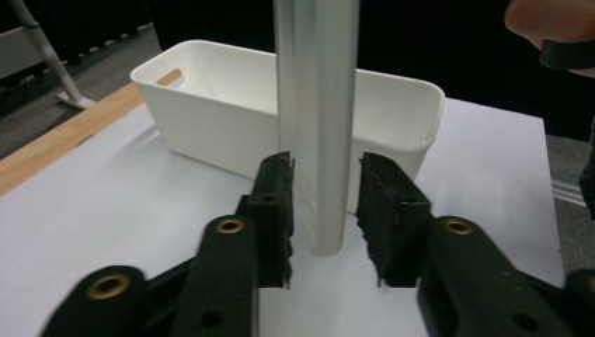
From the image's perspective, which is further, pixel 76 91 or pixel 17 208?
pixel 76 91

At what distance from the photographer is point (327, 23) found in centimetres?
6.6

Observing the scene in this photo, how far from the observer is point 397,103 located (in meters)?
0.280

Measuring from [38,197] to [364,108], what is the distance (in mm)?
339

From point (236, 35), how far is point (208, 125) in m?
0.997

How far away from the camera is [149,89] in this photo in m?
0.277

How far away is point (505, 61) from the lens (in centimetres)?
65.9

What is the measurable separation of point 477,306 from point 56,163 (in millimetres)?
422

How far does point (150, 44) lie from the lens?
213.0cm

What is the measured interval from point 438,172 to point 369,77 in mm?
128

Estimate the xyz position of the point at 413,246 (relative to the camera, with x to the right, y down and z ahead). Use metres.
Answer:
(0.030, 0.020, 0.078)

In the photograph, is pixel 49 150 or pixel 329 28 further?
pixel 49 150

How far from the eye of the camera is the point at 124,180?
32.0 centimetres

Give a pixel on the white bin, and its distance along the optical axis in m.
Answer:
[237, 135], 0.269 m

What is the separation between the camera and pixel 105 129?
38.4 centimetres

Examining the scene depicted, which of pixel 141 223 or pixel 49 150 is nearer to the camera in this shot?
pixel 141 223

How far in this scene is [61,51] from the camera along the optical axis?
1862 millimetres

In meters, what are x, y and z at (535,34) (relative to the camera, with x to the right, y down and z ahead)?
(0.112, -0.063, 0.142)
